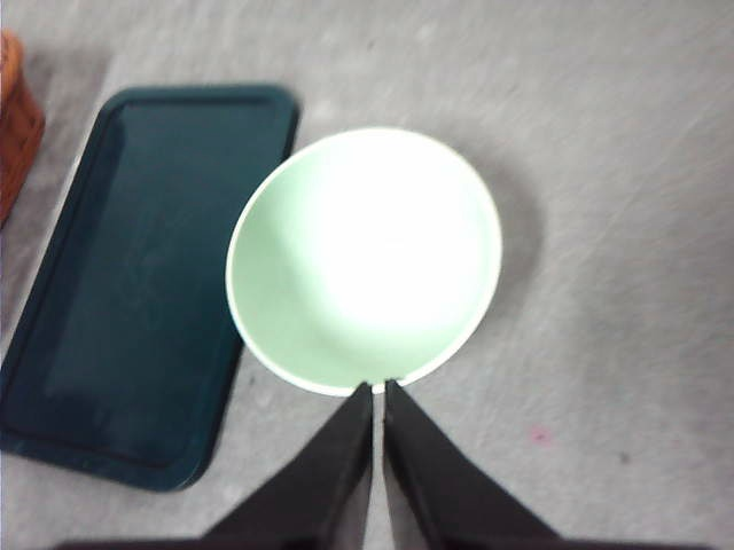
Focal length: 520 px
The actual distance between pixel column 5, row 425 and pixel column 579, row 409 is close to 13.4 inches.
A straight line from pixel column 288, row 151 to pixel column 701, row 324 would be 10.1 inches long.
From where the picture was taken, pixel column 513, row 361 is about 10.5 inches away.
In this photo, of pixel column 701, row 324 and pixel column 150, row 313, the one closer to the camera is pixel column 701, row 324.
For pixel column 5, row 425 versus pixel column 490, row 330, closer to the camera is pixel column 490, row 330.
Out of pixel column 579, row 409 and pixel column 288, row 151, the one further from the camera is pixel column 288, row 151.
